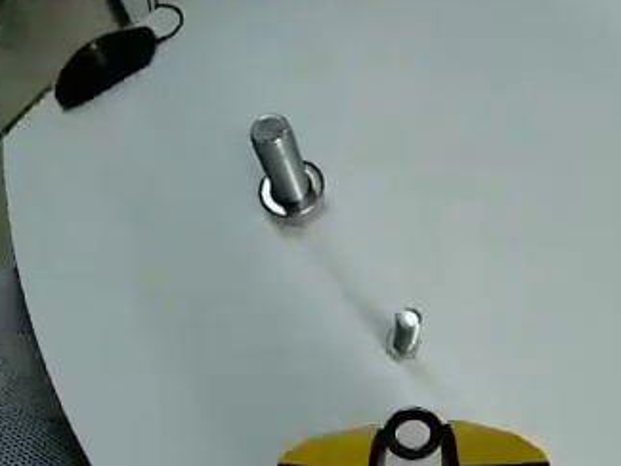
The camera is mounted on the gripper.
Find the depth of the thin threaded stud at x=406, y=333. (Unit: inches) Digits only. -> 5.6
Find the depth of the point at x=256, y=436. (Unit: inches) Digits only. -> 7.4
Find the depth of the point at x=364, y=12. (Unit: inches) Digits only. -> 11.9
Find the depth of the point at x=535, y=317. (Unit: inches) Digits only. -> 7.3
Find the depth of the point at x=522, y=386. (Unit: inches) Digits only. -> 6.8
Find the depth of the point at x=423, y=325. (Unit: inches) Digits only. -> 7.7
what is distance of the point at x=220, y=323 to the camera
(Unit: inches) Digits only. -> 8.5
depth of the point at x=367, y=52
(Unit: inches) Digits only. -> 11.1
